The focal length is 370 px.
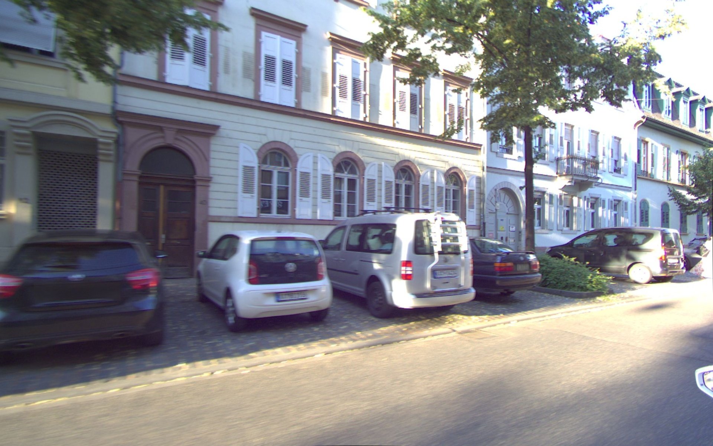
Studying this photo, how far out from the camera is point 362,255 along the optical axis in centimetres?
697

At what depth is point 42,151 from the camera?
9.18 meters

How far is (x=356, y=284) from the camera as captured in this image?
23.5ft

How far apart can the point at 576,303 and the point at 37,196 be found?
13062mm

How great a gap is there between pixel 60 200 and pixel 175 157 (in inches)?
157

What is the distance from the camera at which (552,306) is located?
7687 millimetres

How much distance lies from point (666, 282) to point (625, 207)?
1464 centimetres

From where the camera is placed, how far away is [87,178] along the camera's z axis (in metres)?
11.5

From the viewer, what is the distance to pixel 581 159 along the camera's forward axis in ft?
69.5

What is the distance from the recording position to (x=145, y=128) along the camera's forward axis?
9.95 metres

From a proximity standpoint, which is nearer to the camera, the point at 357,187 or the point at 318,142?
the point at 318,142

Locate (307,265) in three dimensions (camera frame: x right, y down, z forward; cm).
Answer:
(-82, 61, 586)

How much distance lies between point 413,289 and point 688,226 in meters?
34.3

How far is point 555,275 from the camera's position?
32.3ft

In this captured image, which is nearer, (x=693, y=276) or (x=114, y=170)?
(x=114, y=170)

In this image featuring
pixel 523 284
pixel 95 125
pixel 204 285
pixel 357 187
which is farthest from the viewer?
pixel 357 187

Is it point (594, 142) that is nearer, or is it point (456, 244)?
point (456, 244)

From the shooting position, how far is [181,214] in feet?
35.1

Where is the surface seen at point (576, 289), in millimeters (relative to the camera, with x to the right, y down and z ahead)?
(5417, 1526, 9092)

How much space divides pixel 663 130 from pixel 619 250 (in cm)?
2103

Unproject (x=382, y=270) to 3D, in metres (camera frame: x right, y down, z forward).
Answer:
(0.40, 0.74, 6.32)

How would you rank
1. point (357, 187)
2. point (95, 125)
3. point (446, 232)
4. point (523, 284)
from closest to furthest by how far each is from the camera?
point (446, 232)
point (523, 284)
point (95, 125)
point (357, 187)

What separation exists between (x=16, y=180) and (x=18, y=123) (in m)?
1.26
